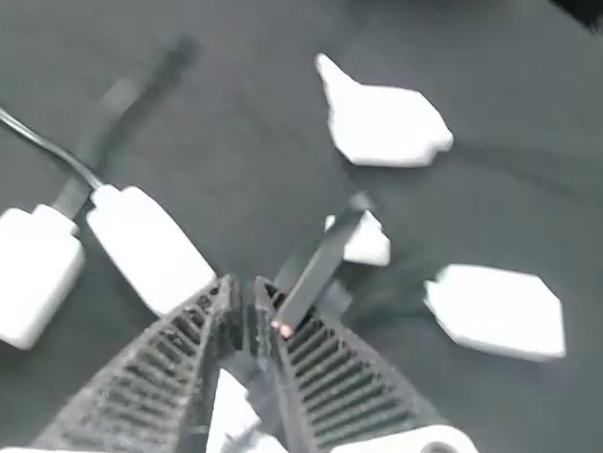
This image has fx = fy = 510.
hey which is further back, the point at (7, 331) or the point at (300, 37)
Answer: The point at (300, 37)
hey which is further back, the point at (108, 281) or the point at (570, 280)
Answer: The point at (570, 280)
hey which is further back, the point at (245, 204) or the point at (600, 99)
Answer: The point at (600, 99)
